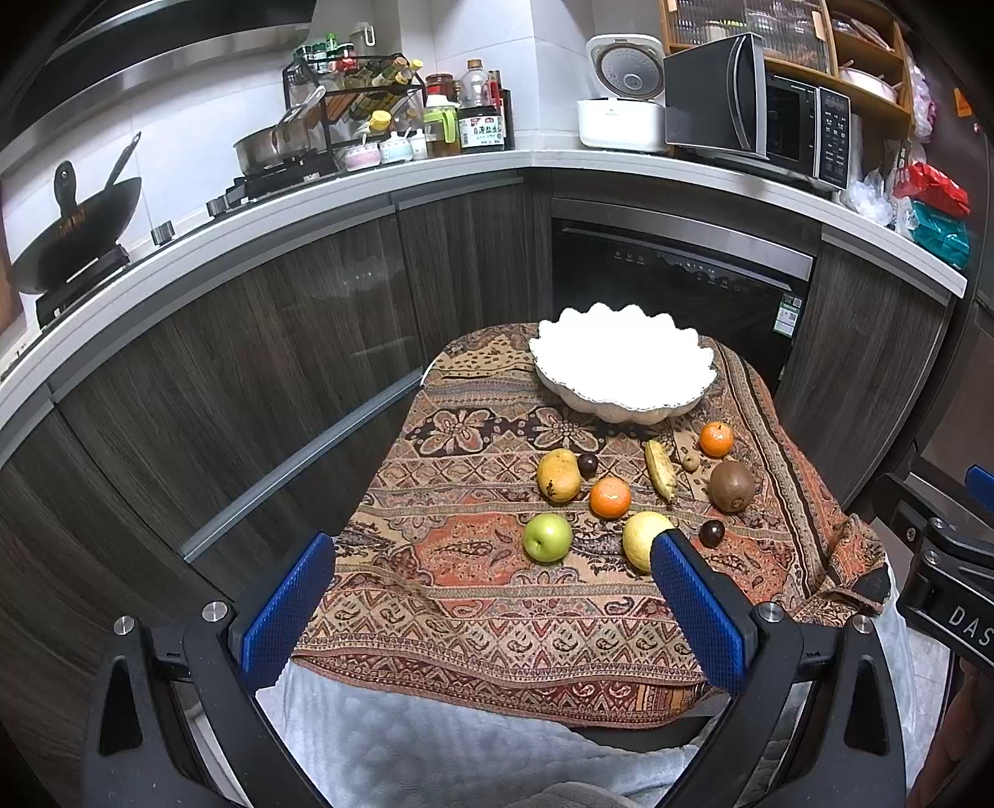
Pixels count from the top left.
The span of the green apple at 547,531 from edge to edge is 4.7 cm.
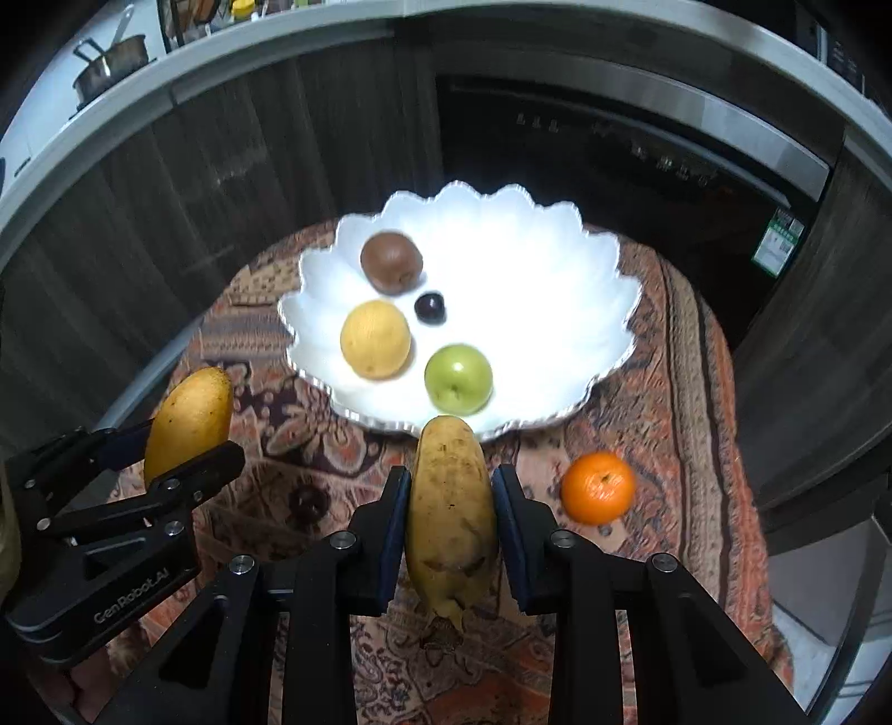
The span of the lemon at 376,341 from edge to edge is 5.1 cm.
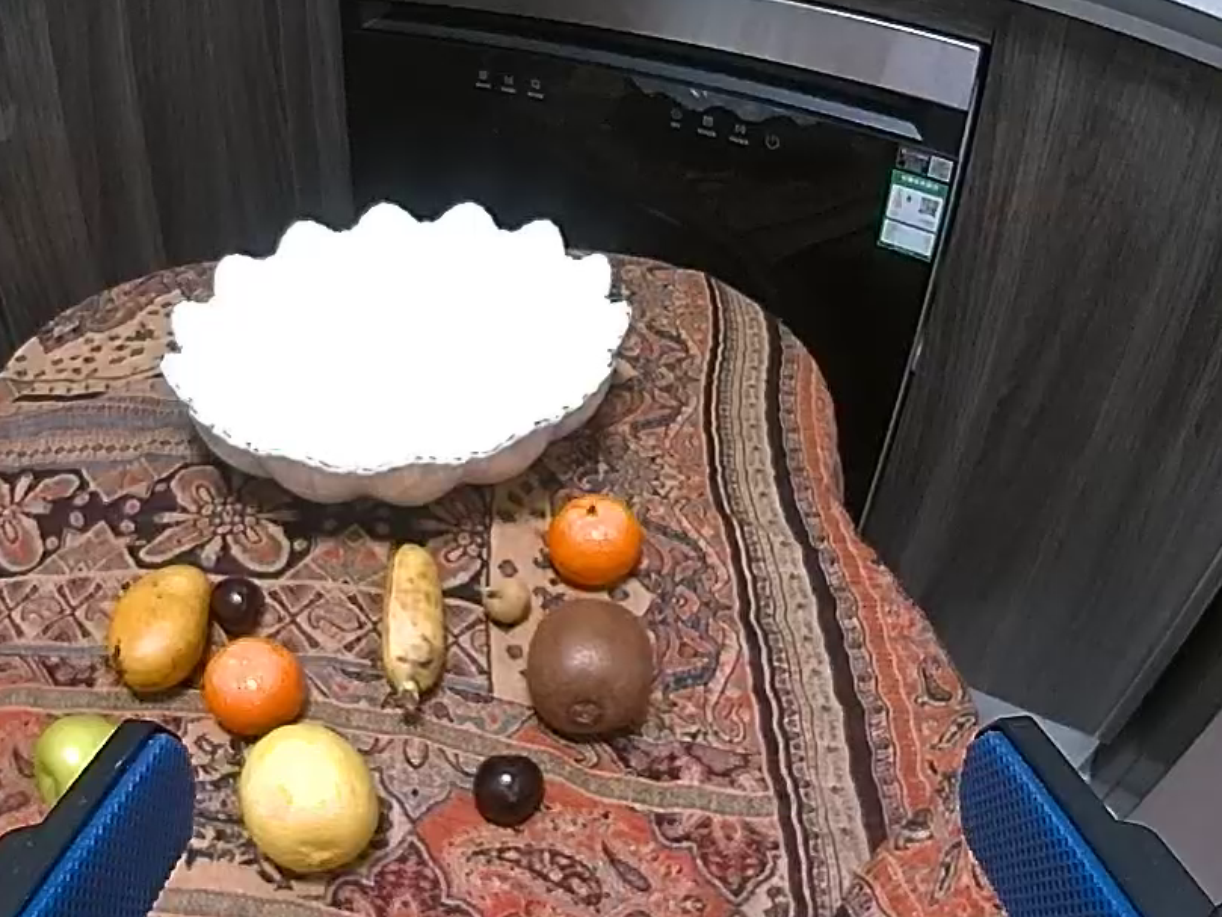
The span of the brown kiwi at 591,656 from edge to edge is 5.5 cm.
